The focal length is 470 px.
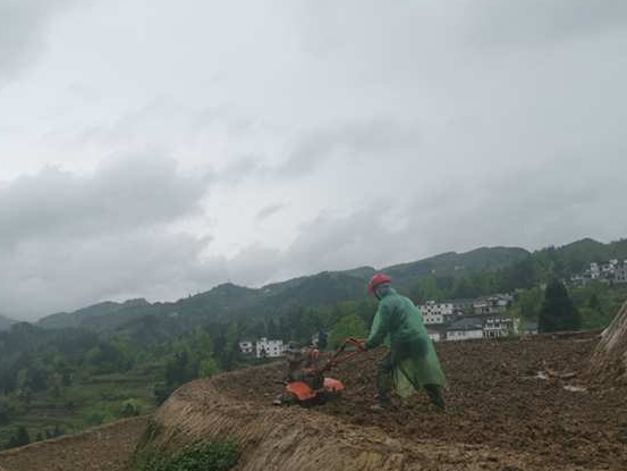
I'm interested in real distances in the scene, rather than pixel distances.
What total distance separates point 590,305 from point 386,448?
45299 millimetres

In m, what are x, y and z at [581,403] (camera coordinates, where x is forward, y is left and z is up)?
(7.64, -4.39, -2.77)

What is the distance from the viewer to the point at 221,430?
25.4 ft

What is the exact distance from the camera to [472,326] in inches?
2293

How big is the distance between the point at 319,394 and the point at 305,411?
1.17 metres

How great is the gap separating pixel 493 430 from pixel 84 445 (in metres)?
19.5

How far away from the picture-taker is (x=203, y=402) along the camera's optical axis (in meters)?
9.43

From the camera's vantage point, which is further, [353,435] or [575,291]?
[575,291]

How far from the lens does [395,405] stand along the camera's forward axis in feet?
26.6

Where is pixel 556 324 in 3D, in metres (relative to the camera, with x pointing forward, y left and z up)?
(30.24, -15.61, -5.76)

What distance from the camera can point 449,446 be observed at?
5.53 m

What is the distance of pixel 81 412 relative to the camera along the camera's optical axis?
231 ft

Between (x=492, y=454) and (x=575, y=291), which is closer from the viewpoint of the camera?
(x=492, y=454)

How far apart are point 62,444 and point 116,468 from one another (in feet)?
21.0

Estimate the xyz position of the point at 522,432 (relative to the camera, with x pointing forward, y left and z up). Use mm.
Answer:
(6026, -2709, -2575)

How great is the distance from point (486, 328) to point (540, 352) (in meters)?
54.9

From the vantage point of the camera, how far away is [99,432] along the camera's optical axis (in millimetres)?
21090

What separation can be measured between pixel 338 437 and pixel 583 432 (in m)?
3.04

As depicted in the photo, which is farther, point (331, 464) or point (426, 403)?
point (426, 403)

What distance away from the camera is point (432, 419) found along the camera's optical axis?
22.7ft

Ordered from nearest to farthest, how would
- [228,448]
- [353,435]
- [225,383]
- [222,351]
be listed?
[353,435], [228,448], [225,383], [222,351]

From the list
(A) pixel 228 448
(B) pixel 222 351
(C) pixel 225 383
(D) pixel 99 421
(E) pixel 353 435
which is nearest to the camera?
(E) pixel 353 435

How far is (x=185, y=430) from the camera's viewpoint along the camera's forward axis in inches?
338
